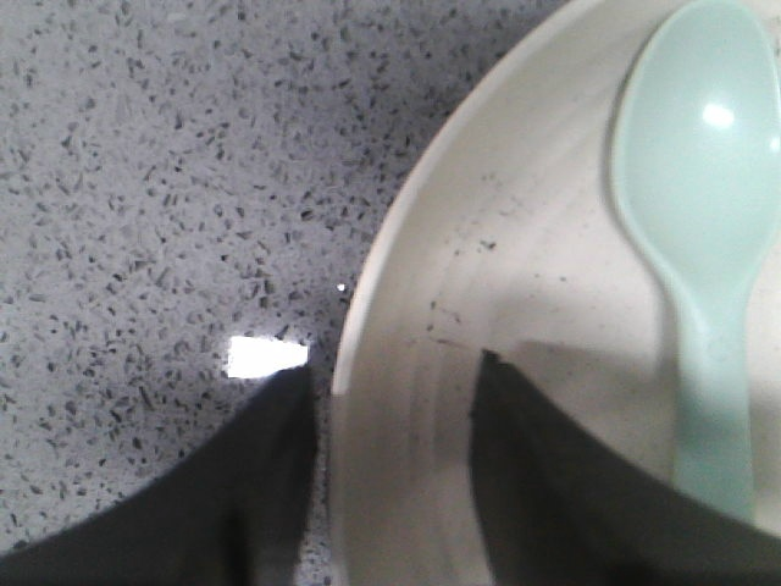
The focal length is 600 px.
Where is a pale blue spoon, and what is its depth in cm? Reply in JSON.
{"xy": [696, 164], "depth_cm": 12.2}
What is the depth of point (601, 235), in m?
0.128
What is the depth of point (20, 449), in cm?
14.0
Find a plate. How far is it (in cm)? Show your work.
Location: (503, 253)
Opposite edges: (356, 289), (662, 296)
Apparent span = √((662 − 356)² + (296 − 289)²) = 306 px
Physical span ≈ 6.5 cm
Distance = focal length × physical span / apparent span = 600 × 6.5 / 306 = 12.7 cm
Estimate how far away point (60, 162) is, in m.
0.138
